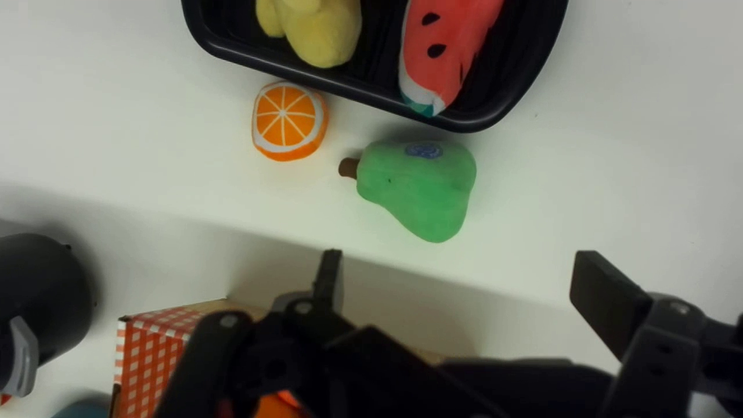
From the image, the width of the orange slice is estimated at 5.2 cm.
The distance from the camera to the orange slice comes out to 28.9 cm.
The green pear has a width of 7.8 cm.
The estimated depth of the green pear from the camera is 26.7 cm.
